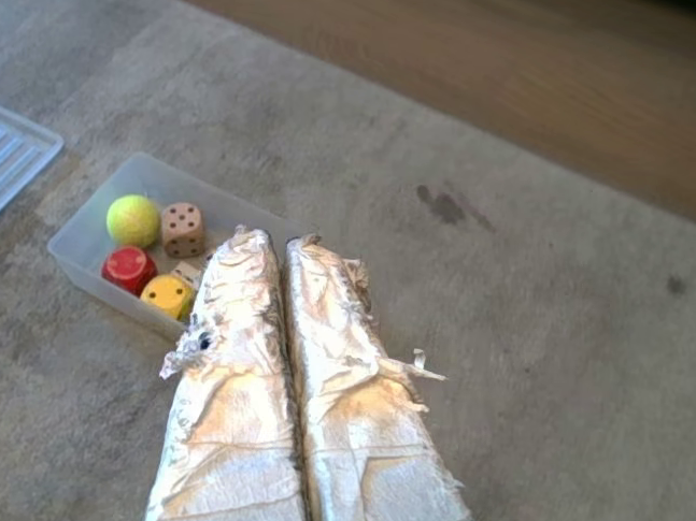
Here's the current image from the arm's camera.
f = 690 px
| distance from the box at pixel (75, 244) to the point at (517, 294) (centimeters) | 54.6 |
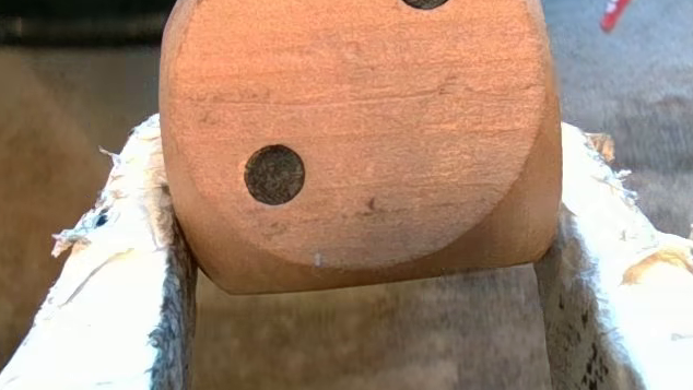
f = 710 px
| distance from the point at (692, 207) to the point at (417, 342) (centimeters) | 30.3 |
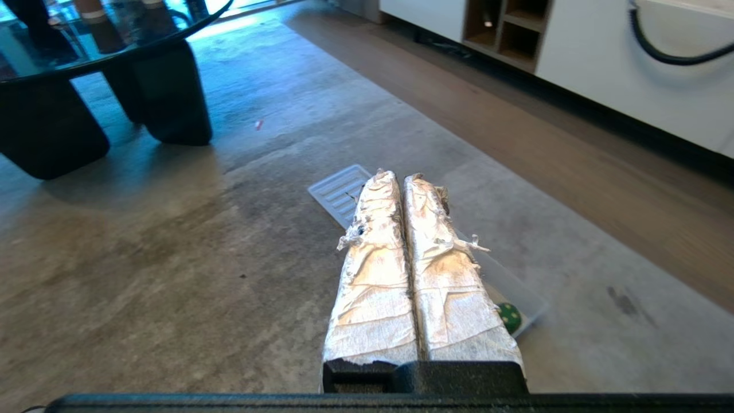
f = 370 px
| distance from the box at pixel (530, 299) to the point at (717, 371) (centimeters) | 35.2 |
